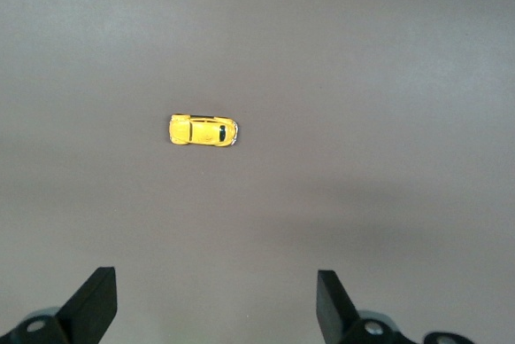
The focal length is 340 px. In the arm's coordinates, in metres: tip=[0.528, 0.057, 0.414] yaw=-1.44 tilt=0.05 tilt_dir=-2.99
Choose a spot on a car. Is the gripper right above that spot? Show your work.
Car: at (203, 129)
Going straight down, the gripper lands at: (232, 145)
Offset right in the image ≈ -0.043 m
Offset up in the image ≈ 0.031 m
Image right, in the arm's axes = (cos(yaw), sin(yaw)) = (cos(-1.44), sin(-1.44)) = (0.130, -0.991)
Image up, in the arm's axes = (-sin(yaw), cos(yaw)) = (0.991, 0.130)
Move = offset right · image right + offset up · image up = -0.043 · (0.130, -0.991) + 0.031 · (0.991, 0.130) = (0.025, 0.047) m
New position = tip + move = (0.528, 0.057) + (0.025, 0.047) = (0.553, 0.104) m
Length of the move = √(0.025² + 0.047²) = 0.053 m
Lined up (within 0.02 m)? 0.053 ≥ 0.02, so no
